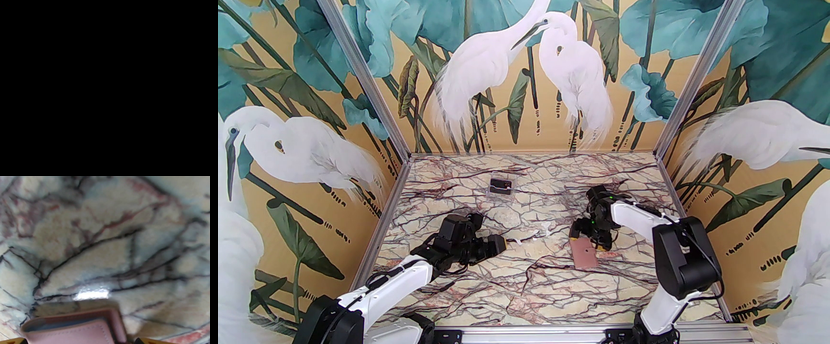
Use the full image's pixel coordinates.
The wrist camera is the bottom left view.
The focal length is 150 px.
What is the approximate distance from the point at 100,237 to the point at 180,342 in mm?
117

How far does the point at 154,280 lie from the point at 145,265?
0.011m

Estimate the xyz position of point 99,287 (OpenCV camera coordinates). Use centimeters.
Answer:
(-0.3, 1.7, 8.8)

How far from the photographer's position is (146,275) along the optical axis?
0.082 meters

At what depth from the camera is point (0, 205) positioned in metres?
0.074

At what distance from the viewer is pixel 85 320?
9.0 centimetres

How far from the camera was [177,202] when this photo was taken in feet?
0.217

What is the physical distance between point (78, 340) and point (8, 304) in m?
0.074

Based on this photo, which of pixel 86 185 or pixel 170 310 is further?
pixel 170 310

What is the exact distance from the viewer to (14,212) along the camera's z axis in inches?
2.96

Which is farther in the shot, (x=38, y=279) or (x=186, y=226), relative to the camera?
(x=38, y=279)

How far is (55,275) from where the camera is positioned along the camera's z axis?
88 mm

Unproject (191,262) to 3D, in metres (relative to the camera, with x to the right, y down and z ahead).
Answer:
(0.055, 0.001, 0.076)

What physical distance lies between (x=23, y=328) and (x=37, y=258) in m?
0.057

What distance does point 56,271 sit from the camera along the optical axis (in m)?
0.087

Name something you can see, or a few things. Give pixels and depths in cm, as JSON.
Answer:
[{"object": "card holder", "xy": [70, 338], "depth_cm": 8.4}]

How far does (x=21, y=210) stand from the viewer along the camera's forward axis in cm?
7.5
